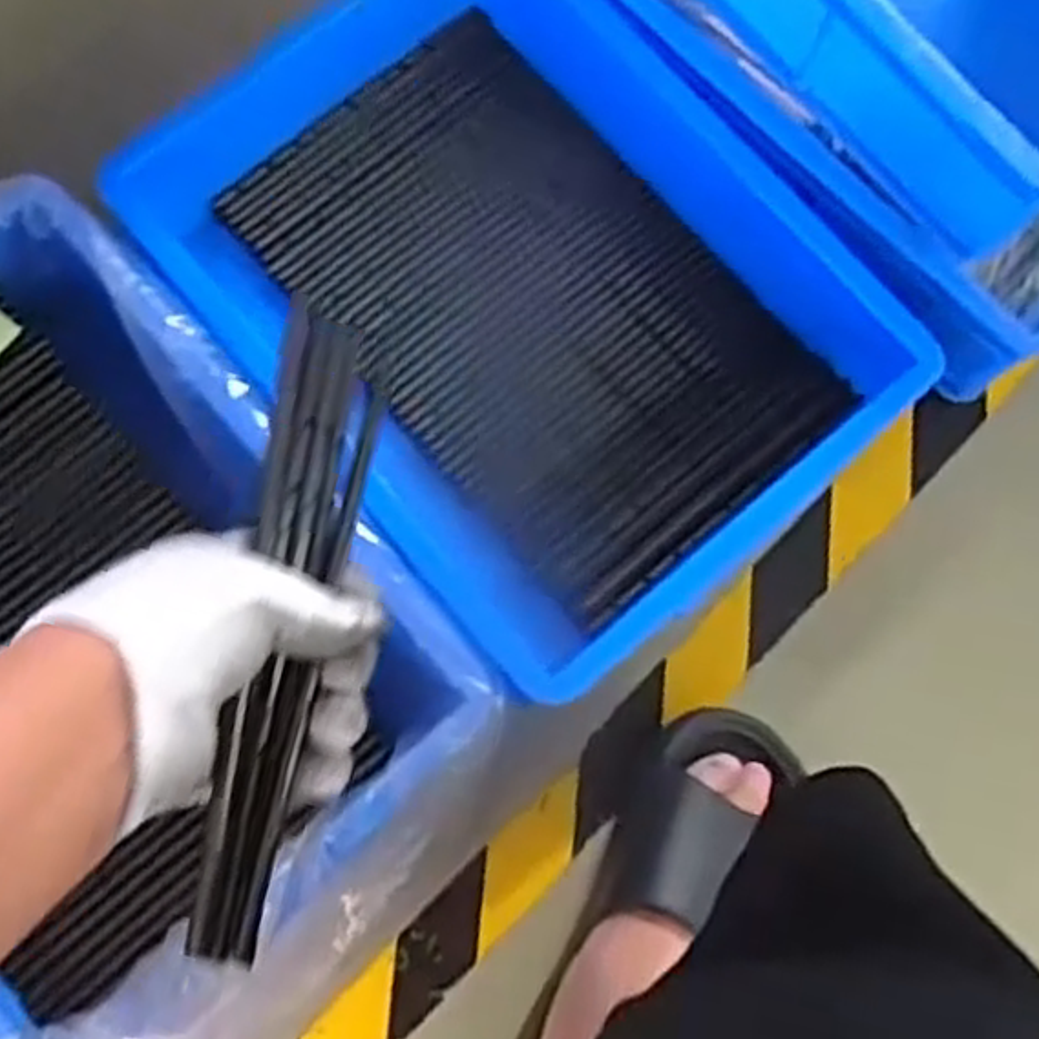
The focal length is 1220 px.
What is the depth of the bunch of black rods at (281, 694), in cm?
41.6
